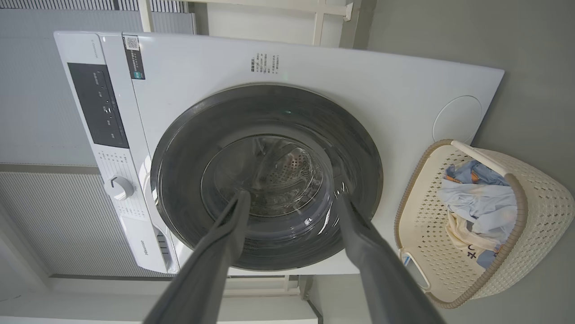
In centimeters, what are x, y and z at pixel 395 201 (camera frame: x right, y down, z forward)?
(26.0, 9.1, 52.5)

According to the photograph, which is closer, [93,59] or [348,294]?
[93,59]

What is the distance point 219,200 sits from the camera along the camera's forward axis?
0.51m

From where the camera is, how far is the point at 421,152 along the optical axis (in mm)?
465

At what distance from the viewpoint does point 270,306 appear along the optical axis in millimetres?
1666

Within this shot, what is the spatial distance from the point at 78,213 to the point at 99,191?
0.25 meters

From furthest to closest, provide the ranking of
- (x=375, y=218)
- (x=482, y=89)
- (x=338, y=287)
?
1. (x=338, y=287)
2. (x=375, y=218)
3. (x=482, y=89)

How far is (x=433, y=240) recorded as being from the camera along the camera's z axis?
51.0cm

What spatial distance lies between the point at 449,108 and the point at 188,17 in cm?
117.8

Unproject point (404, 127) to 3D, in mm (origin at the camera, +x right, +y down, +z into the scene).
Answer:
(233, -71, 433)

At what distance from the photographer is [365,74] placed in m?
0.38

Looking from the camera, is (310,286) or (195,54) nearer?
(195,54)

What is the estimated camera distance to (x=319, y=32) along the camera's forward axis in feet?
3.43

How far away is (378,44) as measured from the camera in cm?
90.9

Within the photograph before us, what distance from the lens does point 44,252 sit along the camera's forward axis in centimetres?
146.5

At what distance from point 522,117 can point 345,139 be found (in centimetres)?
32.0

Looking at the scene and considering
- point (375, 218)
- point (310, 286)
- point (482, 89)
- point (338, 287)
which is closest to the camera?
point (482, 89)

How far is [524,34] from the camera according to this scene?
0.37m

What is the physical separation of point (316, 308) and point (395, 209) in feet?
4.68

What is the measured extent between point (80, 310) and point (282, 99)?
7.197ft

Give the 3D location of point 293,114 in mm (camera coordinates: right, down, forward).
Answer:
(12, -81, 366)

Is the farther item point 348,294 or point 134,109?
point 348,294

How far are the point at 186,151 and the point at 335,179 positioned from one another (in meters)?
0.30
